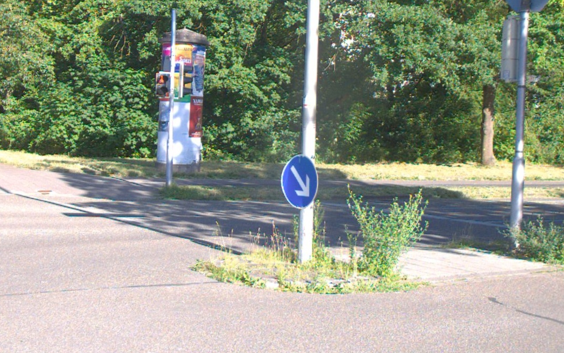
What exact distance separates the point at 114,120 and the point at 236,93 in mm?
4845

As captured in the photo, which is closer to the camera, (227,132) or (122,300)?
(122,300)

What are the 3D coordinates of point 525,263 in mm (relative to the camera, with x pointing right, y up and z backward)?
(3091, -1050, -11356)

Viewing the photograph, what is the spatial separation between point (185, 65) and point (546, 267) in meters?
16.7

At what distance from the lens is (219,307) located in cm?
757

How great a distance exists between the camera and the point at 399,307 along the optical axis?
8.24 m

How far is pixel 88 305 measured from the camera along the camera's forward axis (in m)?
7.30

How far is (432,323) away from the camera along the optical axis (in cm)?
762

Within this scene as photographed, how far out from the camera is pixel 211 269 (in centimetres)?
959

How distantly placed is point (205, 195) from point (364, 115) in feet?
74.8

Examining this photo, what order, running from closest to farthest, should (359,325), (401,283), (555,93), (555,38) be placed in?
(359,325) → (401,283) → (555,38) → (555,93)

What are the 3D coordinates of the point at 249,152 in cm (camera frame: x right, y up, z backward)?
(-128, 86, -3330)

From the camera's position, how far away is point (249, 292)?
8.39m

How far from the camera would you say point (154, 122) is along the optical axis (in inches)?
1260

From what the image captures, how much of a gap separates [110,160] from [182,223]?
49.1 ft

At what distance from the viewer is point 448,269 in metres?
10.5

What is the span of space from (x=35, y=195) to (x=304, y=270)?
36.1 feet

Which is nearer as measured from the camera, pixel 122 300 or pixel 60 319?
pixel 60 319

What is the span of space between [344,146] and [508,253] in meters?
26.5

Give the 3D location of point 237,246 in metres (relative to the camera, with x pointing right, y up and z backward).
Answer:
(-0.61, -0.90, -11.73)

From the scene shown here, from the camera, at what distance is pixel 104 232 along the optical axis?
489 inches

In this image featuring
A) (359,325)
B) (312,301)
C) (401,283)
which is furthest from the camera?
(401,283)

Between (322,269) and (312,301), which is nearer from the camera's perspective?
(312,301)
